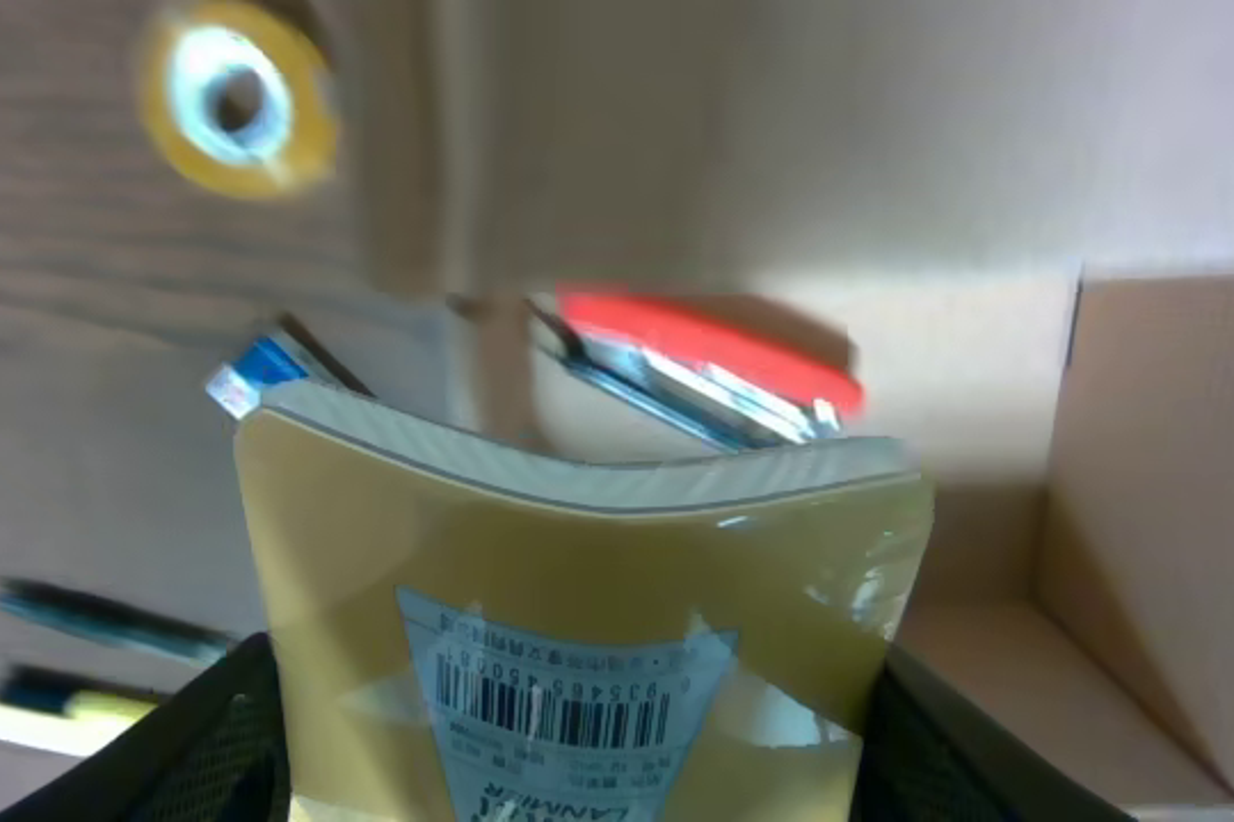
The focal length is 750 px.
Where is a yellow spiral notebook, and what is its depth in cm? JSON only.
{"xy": [583, 638], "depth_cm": 6.9}
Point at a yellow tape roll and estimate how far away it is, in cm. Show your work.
Position in the image: (222, 44)
Endpoints: (140, 99), (325, 99)
Span in the image = 325 - 140 = 185 px
Real span ≈ 5.8 cm
Depth = focal length × real span / span in the image = 750 × 5.8 / 185 = 23.5 cm
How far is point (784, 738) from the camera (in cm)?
7.6
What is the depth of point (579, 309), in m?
0.243
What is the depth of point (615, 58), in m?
0.138
